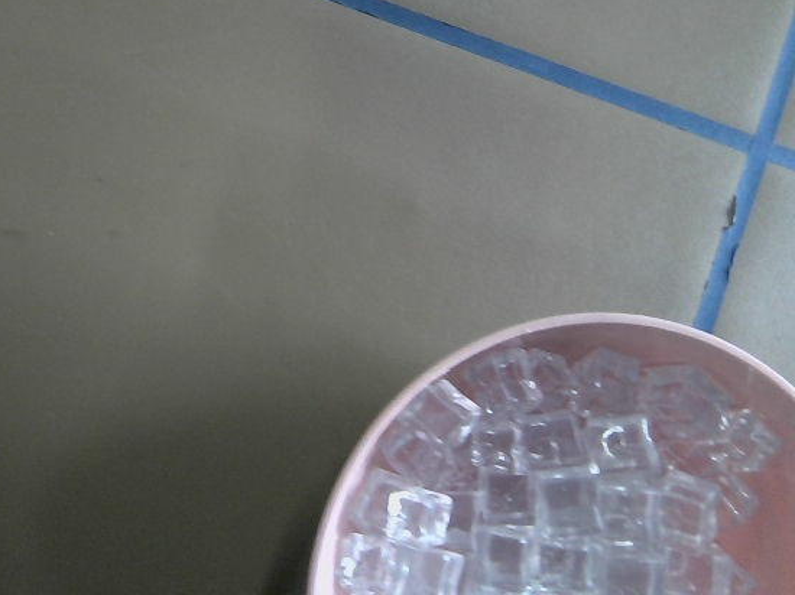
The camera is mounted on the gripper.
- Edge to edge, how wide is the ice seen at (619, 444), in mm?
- 27 mm
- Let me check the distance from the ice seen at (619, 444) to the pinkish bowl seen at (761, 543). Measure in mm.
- 78 mm
